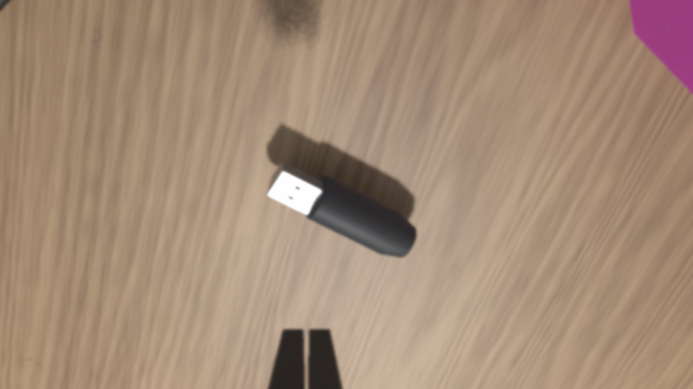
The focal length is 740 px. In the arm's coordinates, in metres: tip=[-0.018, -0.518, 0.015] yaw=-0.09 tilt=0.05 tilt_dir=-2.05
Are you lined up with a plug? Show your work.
Plug: pixel (344, 211)
Going straight down, the gripper lands at: (313, 221)
Offset right in the picture ≈ 0.009 m
Offset up in the picture ≈ 0.004 m
Picture right, in the arm's axes = (cos(yaw), sin(yaw)) = (cos(-0.09), sin(-0.09)) = (0.996, -0.090)
Picture up, in the arm's axes = (-sin(yaw), cos(yaw)) = (0.090, 0.996)
Move = offset right × picture right + offset up × picture up = 0.009 × (0.996, -0.090) + 0.004 × (0.090, 0.996) = (0.009, 0.003) m
New position = tip + move = (-0.018, -0.518) + (0.009, 0.003) = (-0.009, -0.515) m
Distance to move = √(0.009² + 0.003²) = 0.009 m
Lined up (within 0.02 m)? 0.009 < 0.02, so yes
